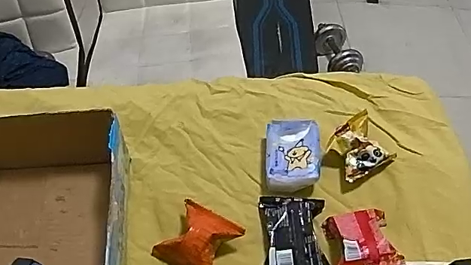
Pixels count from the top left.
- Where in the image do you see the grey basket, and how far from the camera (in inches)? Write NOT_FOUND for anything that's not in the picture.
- NOT_FOUND
- Locate a yellow packet with one point. Write NOT_FOUND for anything that's not in the picture.
- (x=358, y=148)
- Give a pixel on a light blue pack, and its distance along the optical axis in inches. Write NOT_FOUND for anything that's not in the picture.
- (x=293, y=156), 23.8 inches
- Give a pixel on the black packet, and its distance along the optical axis in inches. Write NOT_FOUND for anything that's not in the picture.
- (x=293, y=241), 21.5 inches
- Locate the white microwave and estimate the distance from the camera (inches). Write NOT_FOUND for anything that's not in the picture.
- NOT_FOUND
